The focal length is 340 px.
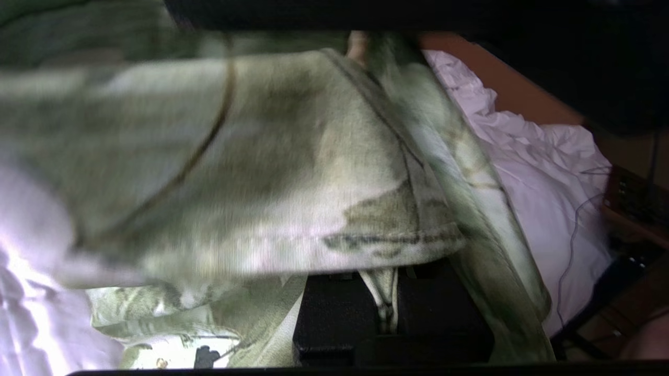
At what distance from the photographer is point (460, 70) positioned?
4.571 ft

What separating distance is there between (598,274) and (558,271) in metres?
0.154

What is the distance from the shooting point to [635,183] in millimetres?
878

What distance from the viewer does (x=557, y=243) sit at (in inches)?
34.76

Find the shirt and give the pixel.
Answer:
(261, 157)

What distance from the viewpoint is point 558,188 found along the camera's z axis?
3.308ft

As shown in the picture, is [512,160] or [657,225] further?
[512,160]

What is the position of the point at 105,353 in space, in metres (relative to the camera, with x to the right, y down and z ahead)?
(-0.260, 0.182, 0.377)

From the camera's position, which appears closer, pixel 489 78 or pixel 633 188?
pixel 633 188

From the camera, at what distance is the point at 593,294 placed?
0.953 m

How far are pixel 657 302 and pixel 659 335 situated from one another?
0.092m

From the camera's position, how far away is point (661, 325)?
92.8cm

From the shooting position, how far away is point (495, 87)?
140.1cm

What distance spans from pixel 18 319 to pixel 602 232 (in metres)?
1.220

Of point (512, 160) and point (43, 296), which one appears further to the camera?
point (512, 160)

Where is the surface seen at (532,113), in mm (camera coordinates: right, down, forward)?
(857, -346, 1436)

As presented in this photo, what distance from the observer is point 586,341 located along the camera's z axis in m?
1.165

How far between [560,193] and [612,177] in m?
0.130
